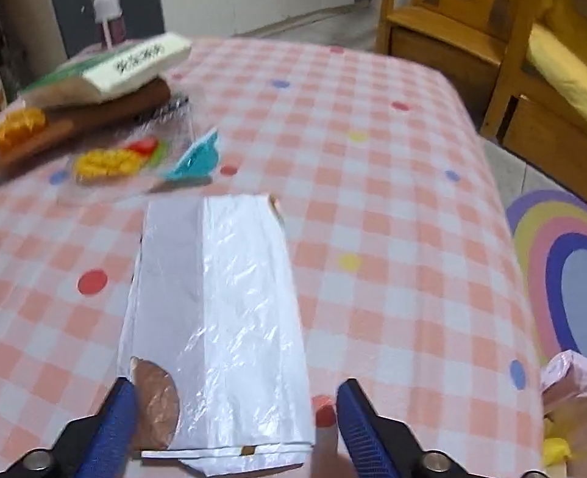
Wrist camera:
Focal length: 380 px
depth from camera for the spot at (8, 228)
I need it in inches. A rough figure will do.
7 inches
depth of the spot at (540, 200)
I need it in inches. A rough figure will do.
37 inches
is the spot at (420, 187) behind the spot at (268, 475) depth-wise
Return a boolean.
True
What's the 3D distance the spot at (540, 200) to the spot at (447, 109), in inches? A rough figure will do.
35 inches
